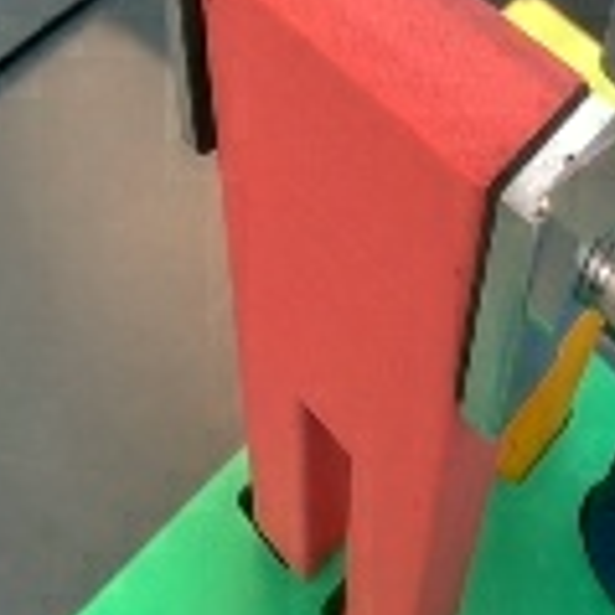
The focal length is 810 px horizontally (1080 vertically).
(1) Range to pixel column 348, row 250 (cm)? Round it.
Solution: 14
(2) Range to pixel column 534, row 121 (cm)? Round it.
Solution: 11
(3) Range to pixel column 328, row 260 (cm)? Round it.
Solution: 14
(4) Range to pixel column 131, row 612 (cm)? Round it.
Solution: 24
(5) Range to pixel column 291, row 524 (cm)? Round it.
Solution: 22
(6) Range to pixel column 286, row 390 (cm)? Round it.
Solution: 18
